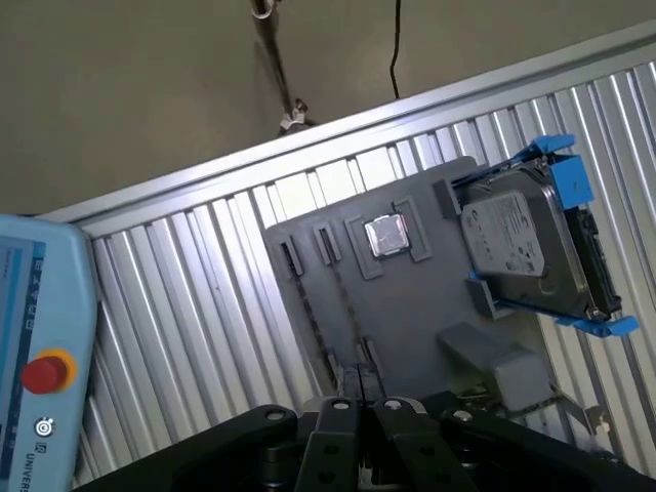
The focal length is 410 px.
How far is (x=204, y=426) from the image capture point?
1.225 feet

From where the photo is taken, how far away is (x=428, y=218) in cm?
36.8

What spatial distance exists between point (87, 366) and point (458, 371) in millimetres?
328

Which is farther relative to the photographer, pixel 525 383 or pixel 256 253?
pixel 256 253

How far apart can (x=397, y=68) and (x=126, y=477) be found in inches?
45.31

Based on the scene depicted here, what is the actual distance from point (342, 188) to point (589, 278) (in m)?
0.212

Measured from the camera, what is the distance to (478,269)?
1.175 ft

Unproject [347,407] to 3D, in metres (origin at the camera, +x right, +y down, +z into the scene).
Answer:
(0.005, 0.042, 0.108)

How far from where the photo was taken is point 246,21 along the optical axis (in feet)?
3.645

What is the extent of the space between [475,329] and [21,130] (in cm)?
130.3

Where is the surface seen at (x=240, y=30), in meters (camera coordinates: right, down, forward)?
(-0.244, -0.607, 1.109)

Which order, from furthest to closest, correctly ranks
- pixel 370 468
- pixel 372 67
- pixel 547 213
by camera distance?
pixel 372 67
pixel 547 213
pixel 370 468

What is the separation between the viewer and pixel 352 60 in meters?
1.094

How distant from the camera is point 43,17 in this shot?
110.6cm

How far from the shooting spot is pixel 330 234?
34.8cm

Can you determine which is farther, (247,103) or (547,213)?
(247,103)

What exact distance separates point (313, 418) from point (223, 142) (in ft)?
3.580

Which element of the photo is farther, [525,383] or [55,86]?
[55,86]

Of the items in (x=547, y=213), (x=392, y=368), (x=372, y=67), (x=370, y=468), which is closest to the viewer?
(x=370, y=468)

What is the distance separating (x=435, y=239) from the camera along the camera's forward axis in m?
0.368

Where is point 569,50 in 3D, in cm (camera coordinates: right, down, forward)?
(22.5, -18.7, 37.5)

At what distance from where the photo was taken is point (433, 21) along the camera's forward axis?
1081 millimetres

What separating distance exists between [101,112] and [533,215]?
3.938ft
